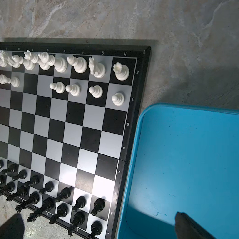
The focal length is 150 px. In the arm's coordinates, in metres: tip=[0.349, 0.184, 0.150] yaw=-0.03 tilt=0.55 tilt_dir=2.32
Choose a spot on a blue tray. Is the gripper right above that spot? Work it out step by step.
Blue tray: pixel (228, 165)
Spot straight below the gripper: (126, 175)
Error right in the picture ≈ 0.109 m
Error up in the picture ≈ 0.008 m
Picture right, in the arm's axes = (cos(yaw), sin(yaw)) = (cos(-0.03), sin(-0.03)) = (1.000, -0.030)
Picture up, in the arm's axes = (-sin(yaw), cos(yaw)) = (0.030, 1.000)
Move = error right × picture right + error up × picture up = 0.109 × (1.000, -0.030) + 0.008 × (0.030, 1.000) = (0.109, 0.005) m
Target = tip + move = (0.349, 0.184) + (0.109, 0.005) = (0.458, 0.189) m
Length of the move = √(0.109² + 0.005²) = 0.109 m
Lined up (within 0.02 m)? 0.109 ≥ 0.02, so no
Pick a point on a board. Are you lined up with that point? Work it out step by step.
Board: pixel (63, 132)
Spot straight below the gripper: (126, 175)
Error right in the picture ≈ -0.112 m
Error up in the picture ≈ 0.040 m
Picture right, in the arm's axes = (cos(yaw), sin(yaw)) = (cos(-0.03), sin(-0.03)) = (1.000, -0.030)
Picture up, in the arm's axes = (-sin(yaw), cos(yaw)) = (0.030, 1.000)
Move = error right × picture right + error up × picture up = -0.112 × (1.000, -0.030) + 0.040 × (0.030, 1.000) = (-0.111, 0.043) m
Target = tip + move = (0.349, 0.184) + (-0.111, 0.043) = (0.238, 0.227) m
Length of the move = √((-0.111)² + 0.043²) = 0.119 m
Lined up (within 0.02 m)? 0.119 ≥ 0.02, so no
